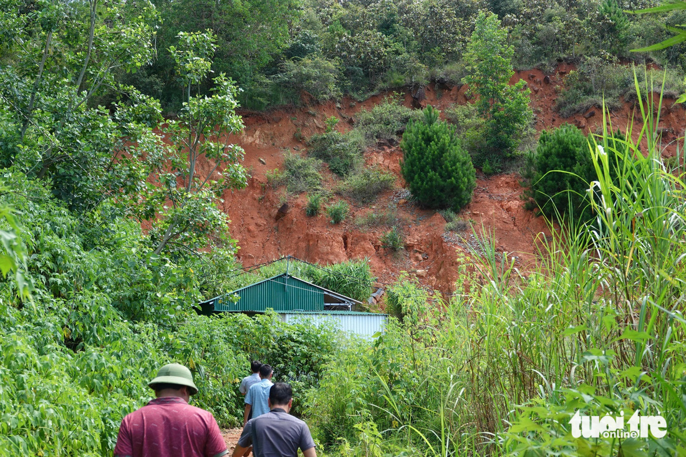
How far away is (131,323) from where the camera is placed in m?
7.56

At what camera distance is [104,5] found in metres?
11.5

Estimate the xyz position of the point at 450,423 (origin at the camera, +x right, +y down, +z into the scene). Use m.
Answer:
(0.84, 1.52, 4.38)

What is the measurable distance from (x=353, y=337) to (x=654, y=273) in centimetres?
750

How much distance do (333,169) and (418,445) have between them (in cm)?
2217

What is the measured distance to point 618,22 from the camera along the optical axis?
93.1ft

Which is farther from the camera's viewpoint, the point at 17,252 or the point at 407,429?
the point at 407,429

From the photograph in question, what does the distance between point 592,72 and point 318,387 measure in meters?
24.1

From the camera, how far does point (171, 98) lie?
27.2 metres

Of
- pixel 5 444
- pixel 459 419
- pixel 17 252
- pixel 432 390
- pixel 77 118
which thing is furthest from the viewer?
pixel 77 118

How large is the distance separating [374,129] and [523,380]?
83.3 ft

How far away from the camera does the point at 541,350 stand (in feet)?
11.0

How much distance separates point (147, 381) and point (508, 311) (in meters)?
4.27

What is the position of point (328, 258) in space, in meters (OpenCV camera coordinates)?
(-0.60, 1.23, 23.14)

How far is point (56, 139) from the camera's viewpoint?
955cm

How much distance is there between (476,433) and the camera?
3441 mm

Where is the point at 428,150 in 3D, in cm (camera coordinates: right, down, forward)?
(356, -326, 2355)

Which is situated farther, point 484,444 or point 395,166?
point 395,166

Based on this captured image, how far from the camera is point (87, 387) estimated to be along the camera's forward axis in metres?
5.39

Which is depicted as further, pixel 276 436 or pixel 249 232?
pixel 249 232

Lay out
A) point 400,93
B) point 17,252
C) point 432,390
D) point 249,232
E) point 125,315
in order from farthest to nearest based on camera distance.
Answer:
point 400,93 > point 249,232 > point 125,315 > point 432,390 > point 17,252

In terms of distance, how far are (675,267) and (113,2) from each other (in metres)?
11.2

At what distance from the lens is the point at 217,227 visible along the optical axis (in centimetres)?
1043
